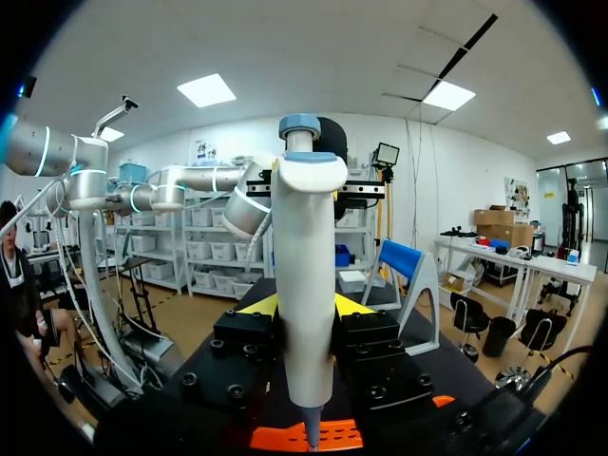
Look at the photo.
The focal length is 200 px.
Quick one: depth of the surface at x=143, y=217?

7.7 ft

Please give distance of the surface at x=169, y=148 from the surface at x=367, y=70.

10.9 ft

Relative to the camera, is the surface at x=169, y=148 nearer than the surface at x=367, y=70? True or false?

false

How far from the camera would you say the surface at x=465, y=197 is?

8.6 ft

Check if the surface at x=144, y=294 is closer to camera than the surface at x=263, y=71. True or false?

true

